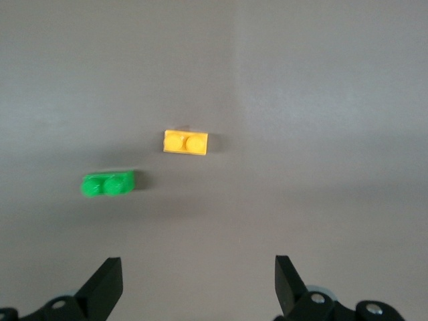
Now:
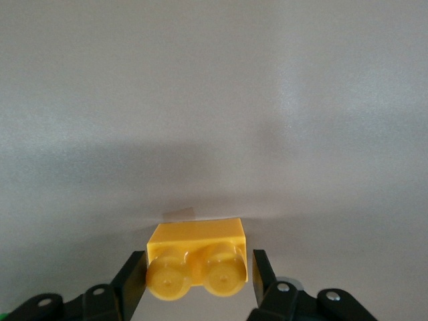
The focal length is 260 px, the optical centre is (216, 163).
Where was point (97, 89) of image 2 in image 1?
[147, 65]
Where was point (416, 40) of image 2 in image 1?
[298, 52]
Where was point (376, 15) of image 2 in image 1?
[279, 38]
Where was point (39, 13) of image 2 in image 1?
[124, 28]
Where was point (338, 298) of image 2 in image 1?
on the gripper
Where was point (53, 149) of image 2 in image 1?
[125, 92]
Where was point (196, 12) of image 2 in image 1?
[196, 32]
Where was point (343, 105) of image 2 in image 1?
[262, 80]
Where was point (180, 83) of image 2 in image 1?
[186, 65]
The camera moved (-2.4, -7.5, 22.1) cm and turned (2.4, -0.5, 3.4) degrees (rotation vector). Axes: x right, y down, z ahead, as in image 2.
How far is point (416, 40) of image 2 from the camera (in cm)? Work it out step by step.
Match in image 1: (298, 52)
Lens distortion: small
With the camera's turn undone = (298, 52) rotated by (-2.4, 0.5, -3.4) degrees = (293, 60)
Disparity in x = 293 - 416 = -123 px
Pixels from centre = 293 - 216 = 77 px
Depth = (focal length * move right - pixels from centre * move ahead) / disparity = (260 * (-2.4) - 77 * 22.1) / (-123) = (-624 - 1701.7) / (-123) = -2325.7 / (-123) = 18.9 cm
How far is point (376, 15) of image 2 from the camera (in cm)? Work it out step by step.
Match in image 1: (279, 38)
Lens distortion: small
With the camera's turn undone = (279, 38) rotated by (-2.4, 0.5, -3.4) degrees = (273, 47)
Disparity in x = 273 - 376 = -103 px
Pixels from centre = 273 - 216 = 57 px
Depth = (focal length * move right - pixels from centre * move ahead) / disparity = (260 * (-2.4) - 57 * 22.1) / (-103) = (-624 - 1259.7) / (-103) = -1883.7 / (-103) = 18.3 cm
